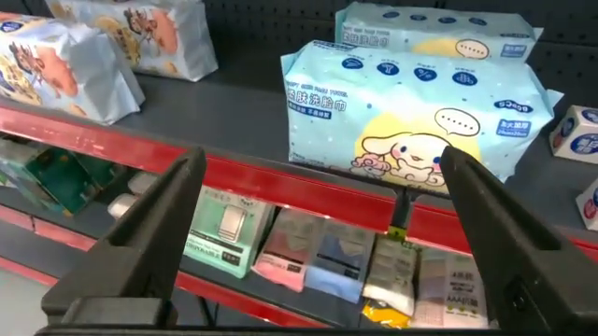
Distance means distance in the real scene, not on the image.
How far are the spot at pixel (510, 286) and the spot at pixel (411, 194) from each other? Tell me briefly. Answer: Approximately 21.5 cm.
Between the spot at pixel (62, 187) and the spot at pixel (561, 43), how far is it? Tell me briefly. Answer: They're about 100.3 cm apart.
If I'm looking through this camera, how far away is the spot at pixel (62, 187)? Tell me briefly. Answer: Somewhere near 75.2 cm.
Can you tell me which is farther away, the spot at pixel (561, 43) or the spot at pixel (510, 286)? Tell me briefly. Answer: The spot at pixel (561, 43) is further.
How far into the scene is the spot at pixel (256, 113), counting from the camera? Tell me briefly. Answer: 39.3 cm, roughly.
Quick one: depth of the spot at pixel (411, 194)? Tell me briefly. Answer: Maybe 29.0 cm.
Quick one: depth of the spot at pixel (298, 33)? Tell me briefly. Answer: The depth is 51.4 cm.
